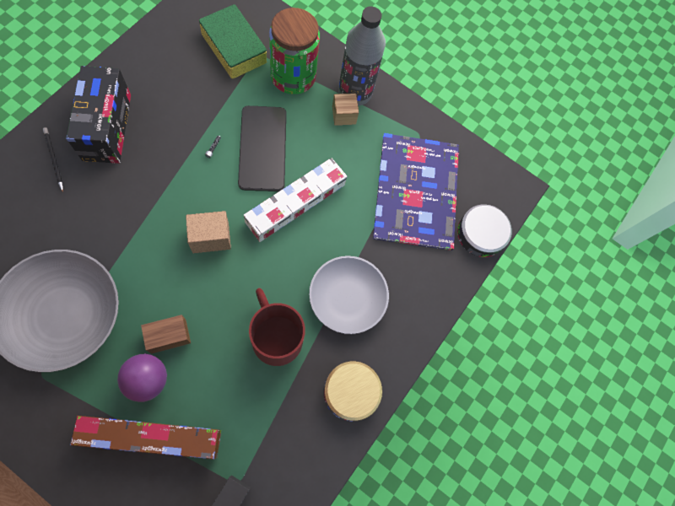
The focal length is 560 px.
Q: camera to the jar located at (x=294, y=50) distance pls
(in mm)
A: Approximately 888 millimeters
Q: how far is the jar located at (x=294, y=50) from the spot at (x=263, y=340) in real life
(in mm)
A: Approximately 462 millimeters
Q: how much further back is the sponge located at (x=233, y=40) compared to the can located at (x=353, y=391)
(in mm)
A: Approximately 167 millimeters
